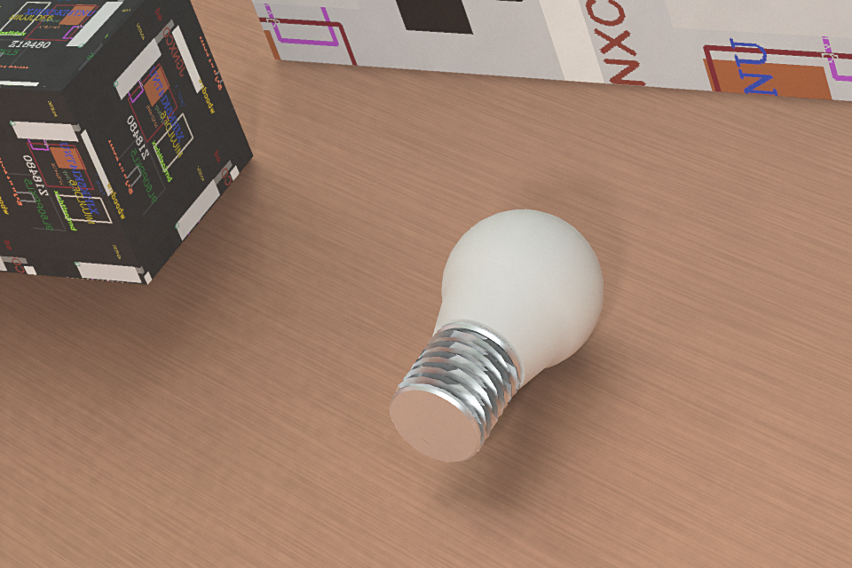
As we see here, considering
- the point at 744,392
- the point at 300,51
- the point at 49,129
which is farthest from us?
the point at 300,51

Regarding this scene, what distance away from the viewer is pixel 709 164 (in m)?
0.82

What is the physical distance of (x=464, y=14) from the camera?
878mm

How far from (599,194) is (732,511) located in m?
0.15

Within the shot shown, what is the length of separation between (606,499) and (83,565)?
140 mm

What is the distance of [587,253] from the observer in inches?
29.56

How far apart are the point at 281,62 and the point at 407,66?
0.163 ft

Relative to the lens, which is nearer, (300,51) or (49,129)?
(49,129)

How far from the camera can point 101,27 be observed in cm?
83.5

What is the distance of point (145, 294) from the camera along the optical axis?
851 millimetres

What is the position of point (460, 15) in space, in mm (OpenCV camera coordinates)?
(10, -80, 879)

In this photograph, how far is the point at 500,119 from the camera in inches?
34.20

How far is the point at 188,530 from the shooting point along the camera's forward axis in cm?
75.7

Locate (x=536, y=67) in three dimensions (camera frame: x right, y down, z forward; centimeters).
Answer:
(3.3, -6.5, 87.6)

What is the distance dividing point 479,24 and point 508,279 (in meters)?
0.16

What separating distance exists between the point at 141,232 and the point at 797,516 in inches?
9.53

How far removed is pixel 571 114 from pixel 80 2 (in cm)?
14.6

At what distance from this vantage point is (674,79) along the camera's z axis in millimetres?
850

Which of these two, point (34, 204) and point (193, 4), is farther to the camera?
point (193, 4)

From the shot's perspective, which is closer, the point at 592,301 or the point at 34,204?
the point at 592,301

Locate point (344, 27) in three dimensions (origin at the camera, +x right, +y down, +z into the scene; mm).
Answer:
(-25, -79, 909)

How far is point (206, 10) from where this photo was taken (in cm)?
97.7

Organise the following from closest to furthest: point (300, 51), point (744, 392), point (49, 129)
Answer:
point (744, 392) → point (49, 129) → point (300, 51)
